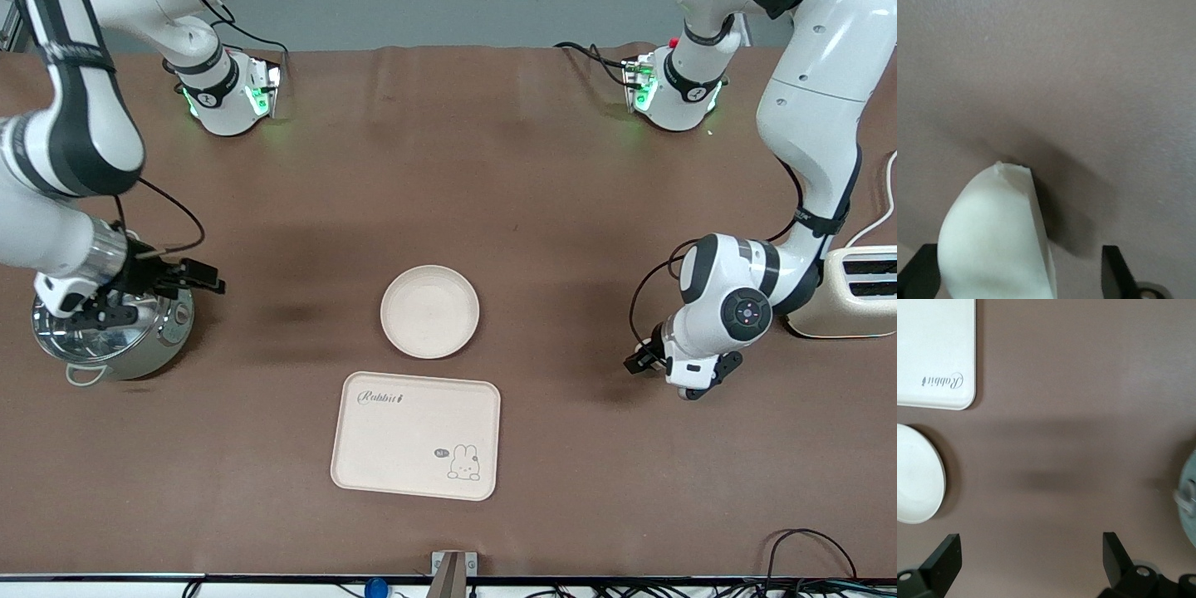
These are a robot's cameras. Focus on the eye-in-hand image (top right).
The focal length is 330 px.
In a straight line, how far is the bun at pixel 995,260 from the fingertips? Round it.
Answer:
5 cm
